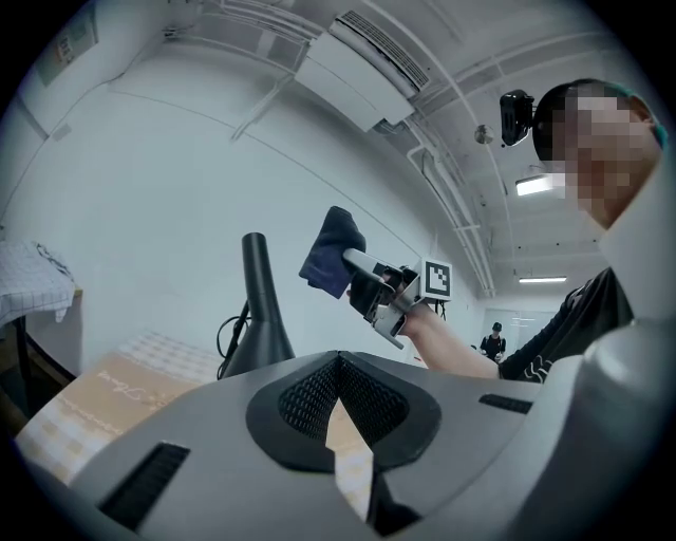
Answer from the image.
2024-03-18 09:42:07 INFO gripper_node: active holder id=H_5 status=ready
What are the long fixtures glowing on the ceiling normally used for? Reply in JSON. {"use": "lighting the room"}
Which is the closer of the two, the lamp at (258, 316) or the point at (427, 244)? lamp at (258, 316)
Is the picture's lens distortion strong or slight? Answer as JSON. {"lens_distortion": "strong"}
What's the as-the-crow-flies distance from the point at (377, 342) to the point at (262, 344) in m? 1.5
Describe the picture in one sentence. A fisheye view over a gripper shows a person with a blurred face using a hand-held device to hold up a dark cloth in a white-walled room, with a black cone-shaped stand and checked fabric nearby.
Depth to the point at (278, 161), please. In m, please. 1.0
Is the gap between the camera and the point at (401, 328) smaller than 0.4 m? Yes.
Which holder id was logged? The logged holder id is H_5.
